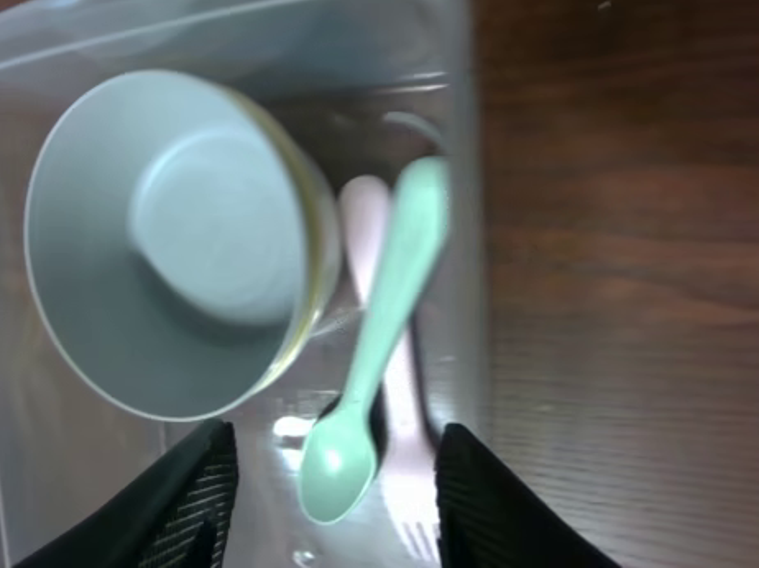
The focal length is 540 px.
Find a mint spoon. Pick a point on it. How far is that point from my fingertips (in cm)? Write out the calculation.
Where the fingertips would meet: pixel (329, 466), depth: about 9.5 cm
Mint spoon: pixel (340, 458), depth: about 22.3 cm
Forward = object depth - fingertip depth = 22.3 - 9.5 = 12.8 cm
Right of the fingertips: about 0.5 cm
Down from the fingertips: about 4.4 cm
Distance = sqrt(forward^2 + right^2 + down^2) = sqrt(12.8^2 + 0.5^2 + 4.4^2) = 13.5 cm
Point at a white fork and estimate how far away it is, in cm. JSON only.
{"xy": [406, 475], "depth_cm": 22.1}
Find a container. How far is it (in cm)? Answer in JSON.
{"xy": [344, 50], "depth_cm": 20.7}
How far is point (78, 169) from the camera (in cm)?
20.4
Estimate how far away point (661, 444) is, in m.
0.184
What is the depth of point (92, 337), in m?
0.211
